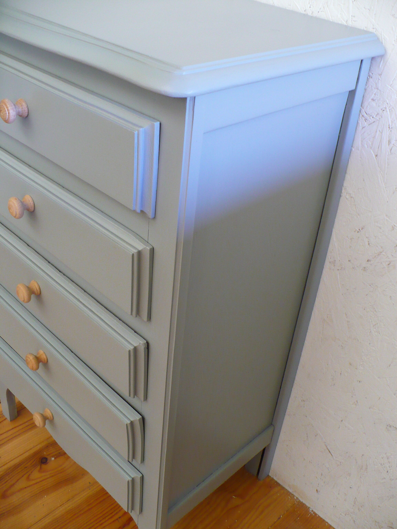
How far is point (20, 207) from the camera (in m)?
0.870
